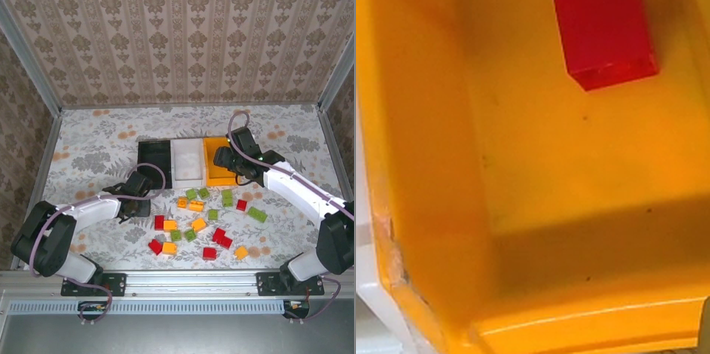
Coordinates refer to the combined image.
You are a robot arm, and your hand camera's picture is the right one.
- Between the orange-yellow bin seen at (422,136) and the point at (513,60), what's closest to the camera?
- the orange-yellow bin seen at (422,136)
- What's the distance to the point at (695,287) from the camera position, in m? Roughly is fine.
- 0.19 meters
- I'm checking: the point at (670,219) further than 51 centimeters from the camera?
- no
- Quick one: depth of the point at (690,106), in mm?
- 233 millimeters
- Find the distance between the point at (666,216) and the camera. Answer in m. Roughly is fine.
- 0.23 meters
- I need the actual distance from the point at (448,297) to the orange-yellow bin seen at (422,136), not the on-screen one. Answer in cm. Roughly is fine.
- 6 centimeters
